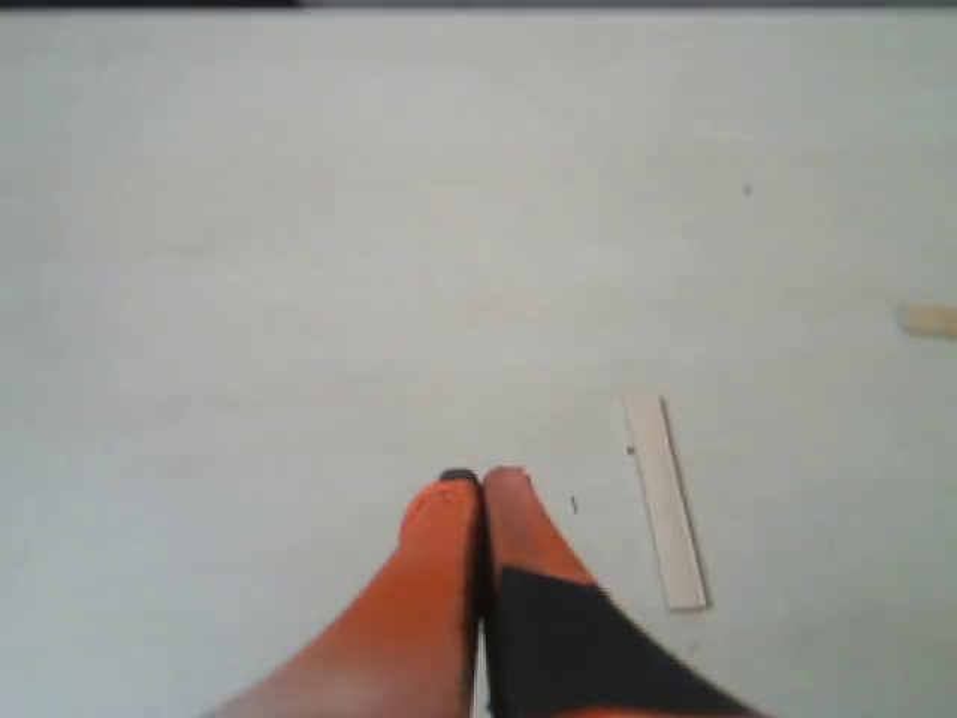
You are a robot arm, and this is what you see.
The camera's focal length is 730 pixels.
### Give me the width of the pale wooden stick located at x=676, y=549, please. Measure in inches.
0.7 inches

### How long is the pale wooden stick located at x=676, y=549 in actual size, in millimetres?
109 millimetres

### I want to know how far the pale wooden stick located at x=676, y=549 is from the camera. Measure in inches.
14.0 inches

